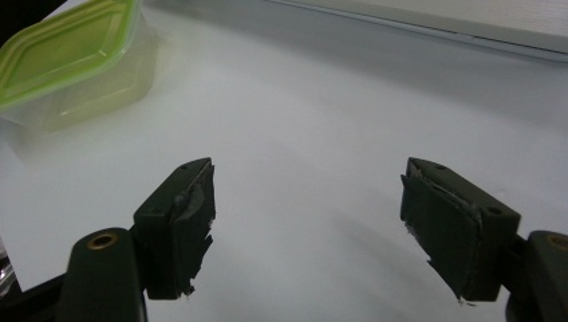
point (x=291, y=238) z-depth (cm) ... 16
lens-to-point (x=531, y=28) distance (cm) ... 16
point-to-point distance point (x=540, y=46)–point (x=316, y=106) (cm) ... 13
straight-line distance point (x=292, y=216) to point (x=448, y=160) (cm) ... 9
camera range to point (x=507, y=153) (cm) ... 15
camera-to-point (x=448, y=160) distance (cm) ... 15
